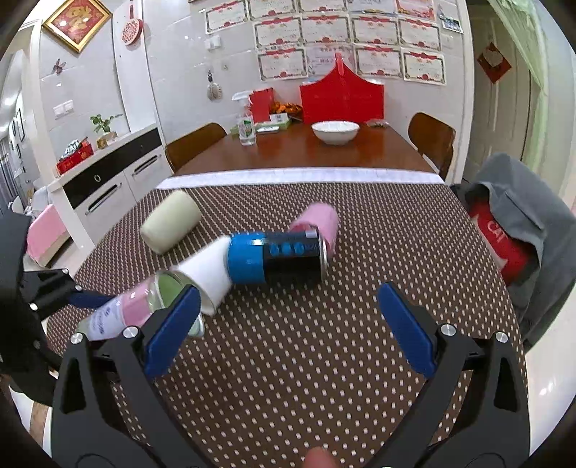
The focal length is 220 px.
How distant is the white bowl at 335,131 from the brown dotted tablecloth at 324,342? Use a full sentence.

The estimated distance from the white bowl at 335,131 to the brown dotted tablecloth at 324,342 is 25.3 in.

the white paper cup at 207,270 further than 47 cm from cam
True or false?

False

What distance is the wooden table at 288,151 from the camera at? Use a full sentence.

Relative to the camera, the wooden table at 288,151 sits at a depth of 27.8 in.

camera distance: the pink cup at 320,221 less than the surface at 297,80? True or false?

True

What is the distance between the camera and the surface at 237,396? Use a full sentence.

From the lens, the surface at 237,396 is about 6.6 in away.

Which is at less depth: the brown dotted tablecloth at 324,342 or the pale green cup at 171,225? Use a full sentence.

Between the brown dotted tablecloth at 324,342 and the pale green cup at 171,225, the one that comes first in depth is the brown dotted tablecloth.

